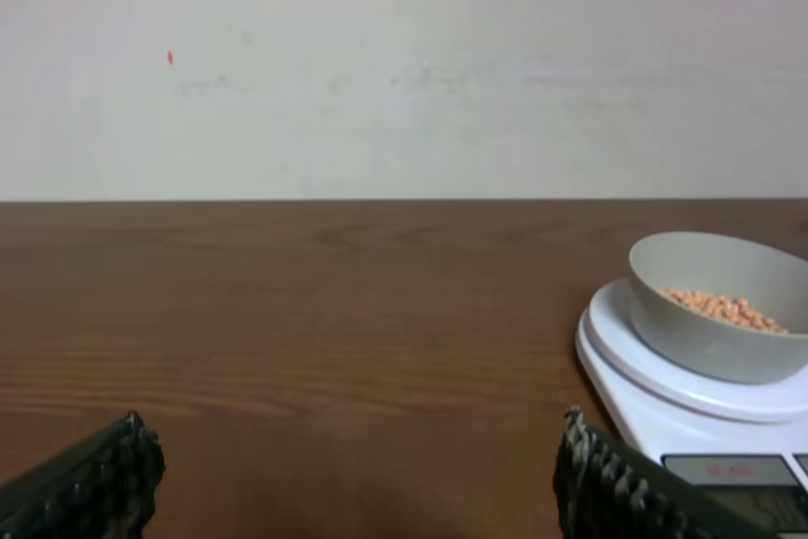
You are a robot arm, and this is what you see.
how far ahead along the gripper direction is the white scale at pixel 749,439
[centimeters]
13.2 cm forward.
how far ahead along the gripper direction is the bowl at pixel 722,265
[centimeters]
24.3 cm forward.
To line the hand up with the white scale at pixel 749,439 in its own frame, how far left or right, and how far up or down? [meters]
It's 0.213 m to the right and 0.128 m down.
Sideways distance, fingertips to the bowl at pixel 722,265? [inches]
Should be 9.9 in to the right.
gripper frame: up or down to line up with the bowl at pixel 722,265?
To aim directly at the bowl at pixel 722,265, the end effector must shift, in its own frame, down.
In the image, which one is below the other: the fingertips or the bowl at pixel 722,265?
In the image, the fingertips are below the bowl at pixel 722,265.
